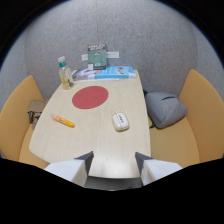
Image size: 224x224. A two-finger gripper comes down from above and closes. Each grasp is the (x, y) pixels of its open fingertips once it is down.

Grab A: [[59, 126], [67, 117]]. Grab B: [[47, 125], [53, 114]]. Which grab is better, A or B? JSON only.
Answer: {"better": "A", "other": "off_balance"}

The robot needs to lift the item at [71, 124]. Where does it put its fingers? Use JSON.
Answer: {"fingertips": [[58, 124], [63, 116]]}

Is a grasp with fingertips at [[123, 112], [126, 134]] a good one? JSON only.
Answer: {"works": true}

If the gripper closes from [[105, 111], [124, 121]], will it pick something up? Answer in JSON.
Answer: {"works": false, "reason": "finger_hits_object"}

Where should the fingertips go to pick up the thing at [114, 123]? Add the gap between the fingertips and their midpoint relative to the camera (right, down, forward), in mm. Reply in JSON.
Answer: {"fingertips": [[109, 125], [129, 120]], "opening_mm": 68, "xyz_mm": [25, 33, 279]}

